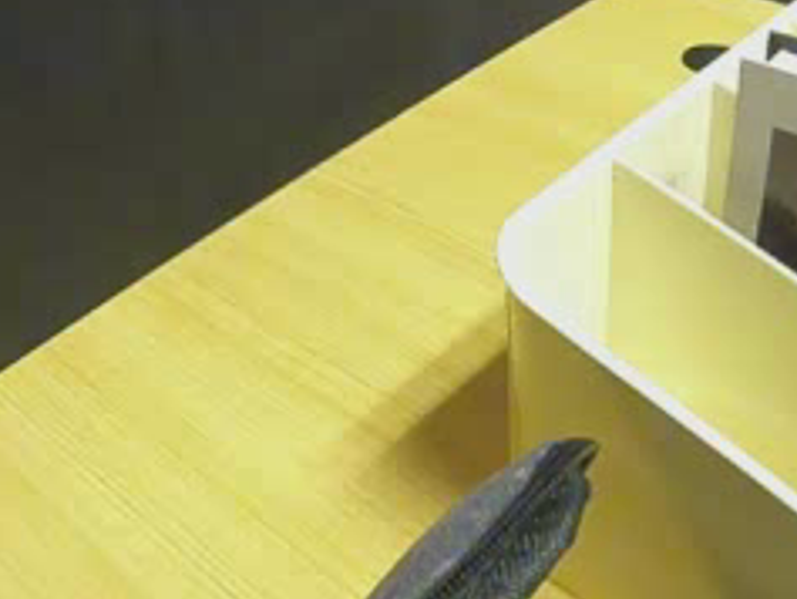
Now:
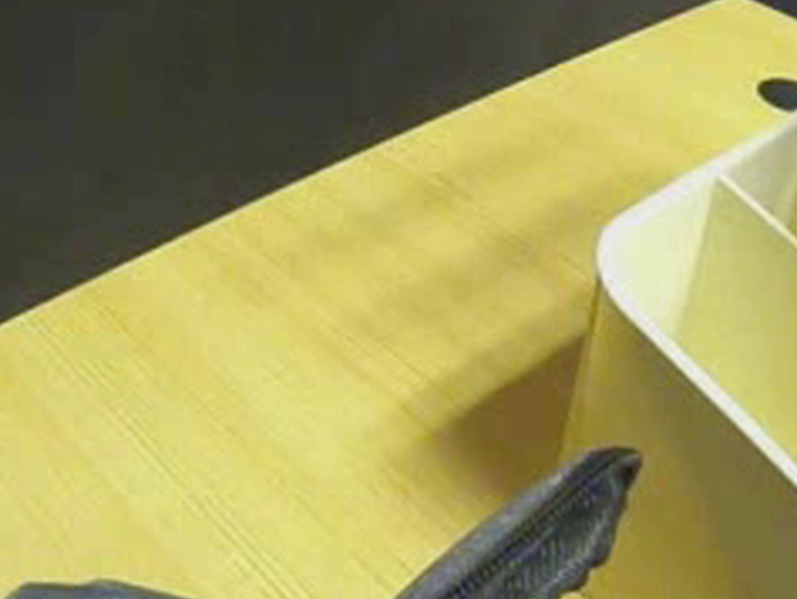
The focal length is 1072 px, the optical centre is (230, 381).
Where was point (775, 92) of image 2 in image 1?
[696, 59]
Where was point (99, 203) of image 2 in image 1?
[40, 263]
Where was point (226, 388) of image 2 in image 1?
[190, 426]
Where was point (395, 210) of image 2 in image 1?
[333, 231]
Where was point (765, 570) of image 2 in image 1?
[720, 541]
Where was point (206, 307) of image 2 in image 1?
[162, 350]
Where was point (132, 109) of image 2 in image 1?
[54, 169]
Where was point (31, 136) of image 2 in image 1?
out of view
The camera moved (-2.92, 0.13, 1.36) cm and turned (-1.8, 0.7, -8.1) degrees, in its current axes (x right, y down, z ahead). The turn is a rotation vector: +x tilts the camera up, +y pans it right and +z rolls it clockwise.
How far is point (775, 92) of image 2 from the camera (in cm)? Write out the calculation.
Match in image 1: (696, 59)
Lens distortion: too large to triangulate
Depth by eye ≈ 75.6 cm
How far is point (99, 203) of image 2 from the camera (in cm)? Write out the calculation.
Match in image 1: (40, 263)
Lens distortion: too large to triangulate
Depth by eye ≈ 58.0 cm
